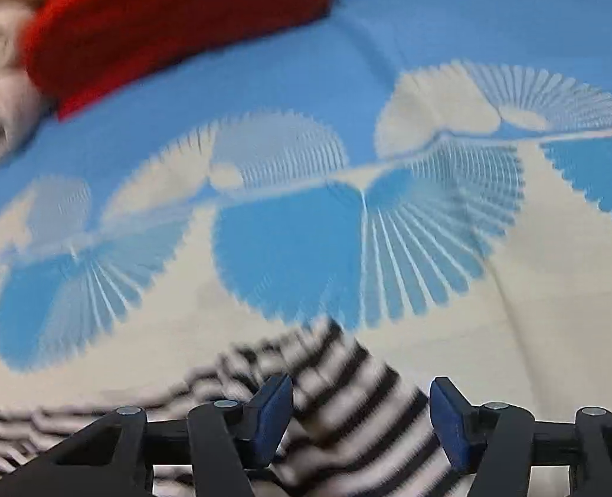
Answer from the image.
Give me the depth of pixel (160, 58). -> ~73 cm
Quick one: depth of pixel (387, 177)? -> ~37 cm
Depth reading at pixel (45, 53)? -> ~66 cm
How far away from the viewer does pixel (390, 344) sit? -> ~26 cm
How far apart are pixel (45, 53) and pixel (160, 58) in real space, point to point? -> ~23 cm
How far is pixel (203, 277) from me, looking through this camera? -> ~35 cm
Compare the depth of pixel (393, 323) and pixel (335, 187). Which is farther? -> Pixel (335, 187)
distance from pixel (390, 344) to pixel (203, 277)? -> ~17 cm
